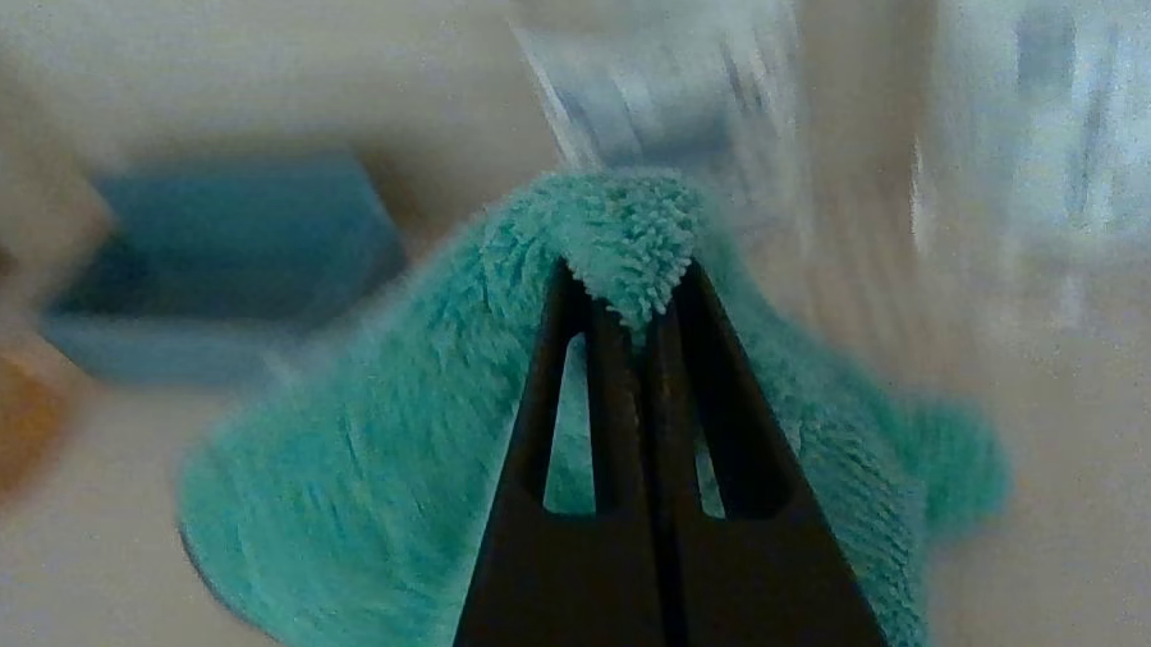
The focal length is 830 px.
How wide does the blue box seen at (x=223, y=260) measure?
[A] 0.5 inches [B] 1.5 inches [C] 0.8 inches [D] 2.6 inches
D
